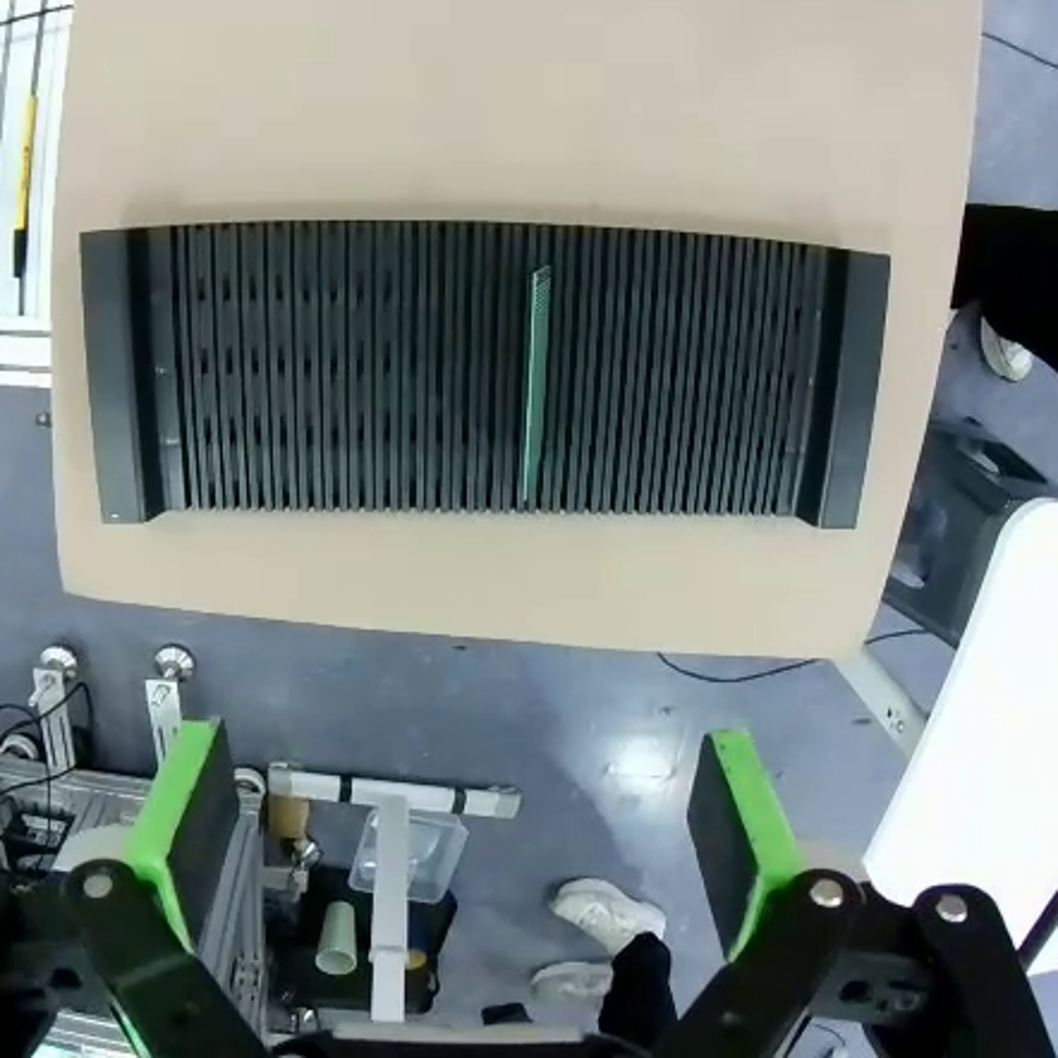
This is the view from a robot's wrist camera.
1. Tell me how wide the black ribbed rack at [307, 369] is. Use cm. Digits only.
17.7
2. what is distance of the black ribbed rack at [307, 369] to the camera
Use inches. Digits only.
19.8
